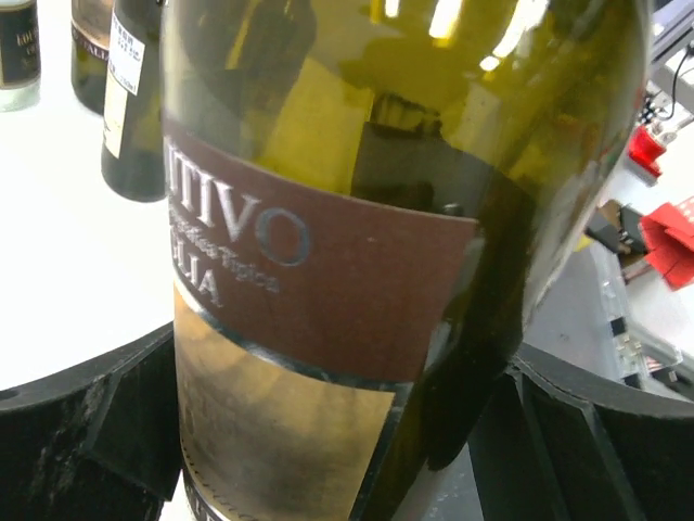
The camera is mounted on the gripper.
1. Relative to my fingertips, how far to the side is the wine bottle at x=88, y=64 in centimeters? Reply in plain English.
24.7 cm to the left to line up with the wine bottle at x=88, y=64.
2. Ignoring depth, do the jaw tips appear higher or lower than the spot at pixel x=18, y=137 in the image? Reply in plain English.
In the image, the jaw tips appear lower than the spot at pixel x=18, y=137.
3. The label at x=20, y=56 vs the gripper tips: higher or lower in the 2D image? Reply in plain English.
The label at x=20, y=56 is higher in the 2D image.
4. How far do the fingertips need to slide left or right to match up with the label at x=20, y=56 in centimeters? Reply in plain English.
It comes to 28.1 cm to the left.
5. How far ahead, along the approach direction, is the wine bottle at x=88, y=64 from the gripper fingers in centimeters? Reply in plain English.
33.0 cm from the fingertips.
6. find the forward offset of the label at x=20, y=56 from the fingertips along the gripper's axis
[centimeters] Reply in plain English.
Around 29.4 cm forward.
